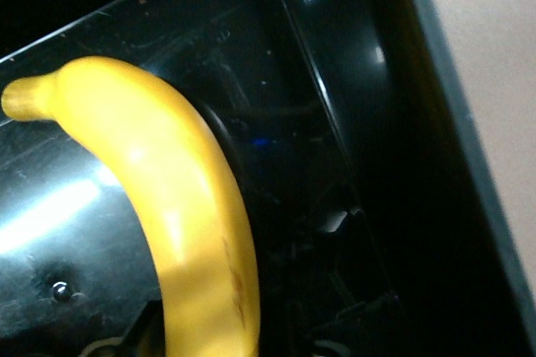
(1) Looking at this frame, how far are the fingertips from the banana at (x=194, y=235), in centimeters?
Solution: That's about 6.2 cm.
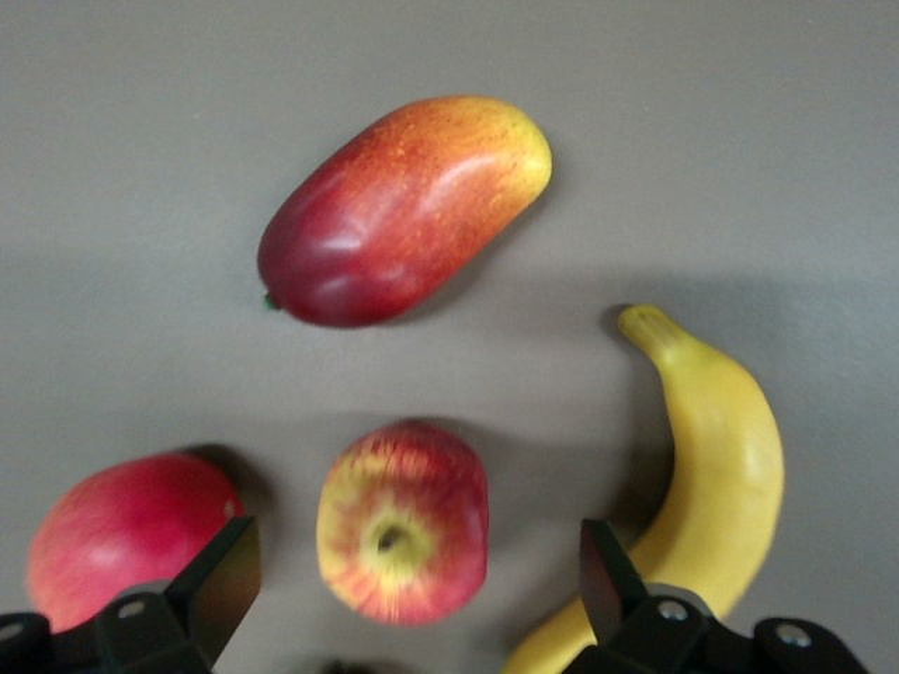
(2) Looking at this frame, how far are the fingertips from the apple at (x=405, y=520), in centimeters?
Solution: That's about 2.9 cm.
